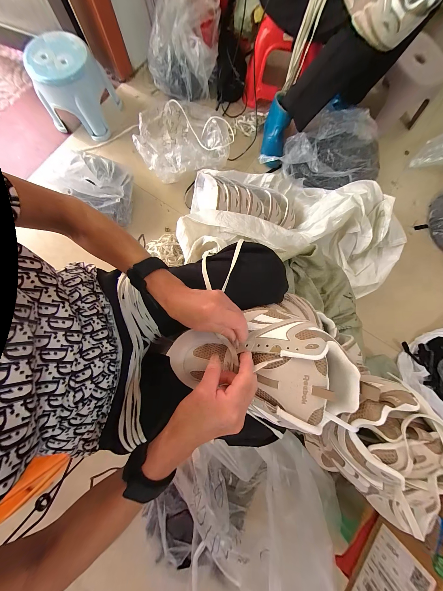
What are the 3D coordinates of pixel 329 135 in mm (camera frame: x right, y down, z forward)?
(441, -654, 784)

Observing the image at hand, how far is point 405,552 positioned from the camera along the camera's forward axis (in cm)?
37.8

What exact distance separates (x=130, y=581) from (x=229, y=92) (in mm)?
1944

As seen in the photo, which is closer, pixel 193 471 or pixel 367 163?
pixel 193 471

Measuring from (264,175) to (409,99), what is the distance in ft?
2.368

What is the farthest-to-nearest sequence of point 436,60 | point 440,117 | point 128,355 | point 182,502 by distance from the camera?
point 440,117 > point 436,60 > point 182,502 > point 128,355

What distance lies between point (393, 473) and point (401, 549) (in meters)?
0.369

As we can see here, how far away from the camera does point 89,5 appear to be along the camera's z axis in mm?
733

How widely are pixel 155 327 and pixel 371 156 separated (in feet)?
3.637

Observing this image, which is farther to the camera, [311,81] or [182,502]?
[311,81]

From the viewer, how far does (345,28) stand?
0.542m

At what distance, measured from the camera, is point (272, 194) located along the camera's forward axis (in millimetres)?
729

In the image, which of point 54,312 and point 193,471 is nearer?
point 54,312

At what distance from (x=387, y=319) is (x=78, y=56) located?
62.14 inches

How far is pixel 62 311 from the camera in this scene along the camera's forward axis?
27.3cm

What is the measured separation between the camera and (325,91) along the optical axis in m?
0.661

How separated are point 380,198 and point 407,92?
596 millimetres

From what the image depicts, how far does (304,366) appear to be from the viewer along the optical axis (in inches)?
9.13

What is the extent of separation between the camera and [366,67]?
58.4 cm

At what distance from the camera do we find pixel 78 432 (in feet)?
0.993

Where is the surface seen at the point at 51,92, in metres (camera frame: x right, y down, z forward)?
(-0.639, -0.762, 0.720)

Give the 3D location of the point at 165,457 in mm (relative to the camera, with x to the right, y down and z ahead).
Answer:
(-60, 173, 205)

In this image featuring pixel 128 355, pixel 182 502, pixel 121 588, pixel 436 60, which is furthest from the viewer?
pixel 436 60
